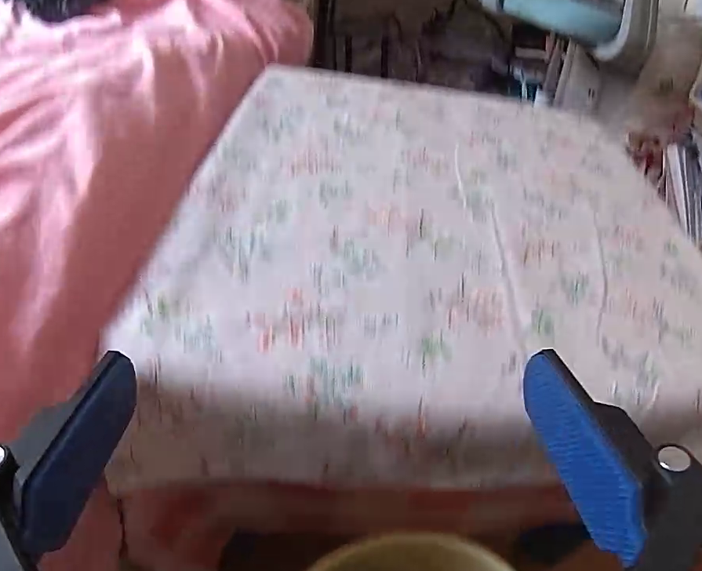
In the real scene, pixel x=481, y=485 and pixel x=329, y=154 are separated by 33 cm, point to point.
Checking pixel x=45, y=215 against pixel x=640, y=258, the one with less depth is pixel x=45, y=215.
Pixel x=329, y=154 has a depth from the camera of 46 cm.
The estimated depth of pixel x=23, y=198 from the camera is 27 cm.
Of pixel x=481, y=485 and pixel x=685, y=196, the more distant from the viewpoint is pixel x=685, y=196.
As far as I can tell, pixel x=284, y=569 is 51 cm from the camera.
The distance separating pixel x=640, y=258 and pixel x=45, y=215 is roughly 49 cm.
